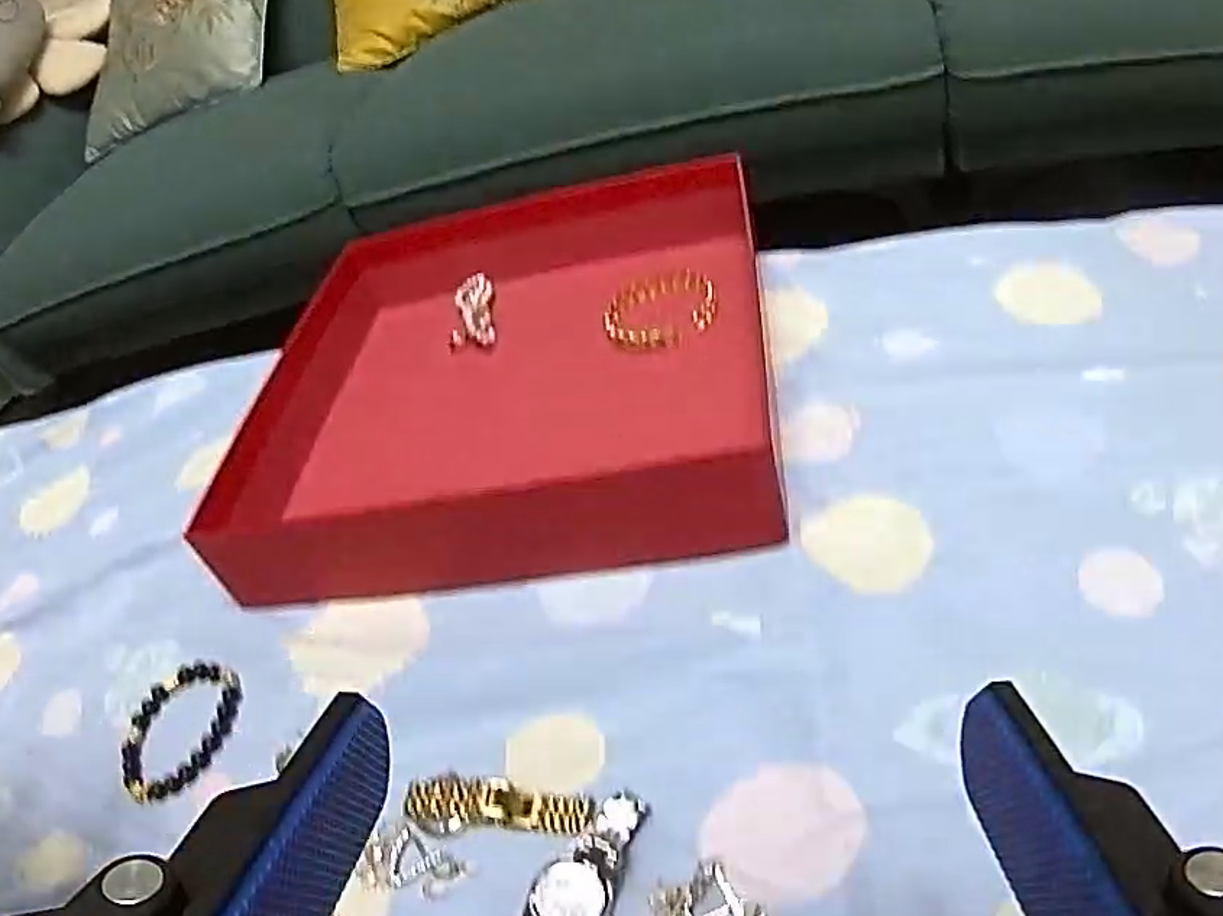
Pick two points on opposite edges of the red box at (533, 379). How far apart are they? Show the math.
Actual size: about 24.9 cm
Opposite edges: (244, 417), (764, 350)
Size in the image = sqrt((764 - 244)^2 + (417 - 350)^2) = 524 px
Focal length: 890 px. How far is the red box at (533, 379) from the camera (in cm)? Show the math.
Distance = focal length * actual size / size in the image = 890 * 24.9 / 524 = 42.3 cm
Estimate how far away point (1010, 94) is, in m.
0.843
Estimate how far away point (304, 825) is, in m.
0.082
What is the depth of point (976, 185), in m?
1.037
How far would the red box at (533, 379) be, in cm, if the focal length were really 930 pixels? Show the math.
Distance = focal length * actual size / size in the image = 930 * 24.9 / 524 = 44.2 cm
